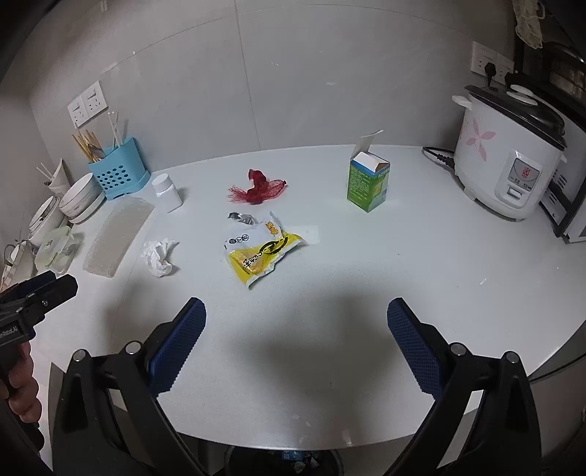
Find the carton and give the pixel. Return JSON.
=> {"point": [367, 186]}
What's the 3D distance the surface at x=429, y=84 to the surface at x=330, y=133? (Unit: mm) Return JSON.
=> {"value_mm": 273}
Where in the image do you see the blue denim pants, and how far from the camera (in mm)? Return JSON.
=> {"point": null, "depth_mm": null}
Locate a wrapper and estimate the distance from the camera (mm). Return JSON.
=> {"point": [259, 250], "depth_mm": 299}
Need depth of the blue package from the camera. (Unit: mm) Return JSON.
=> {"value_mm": null}
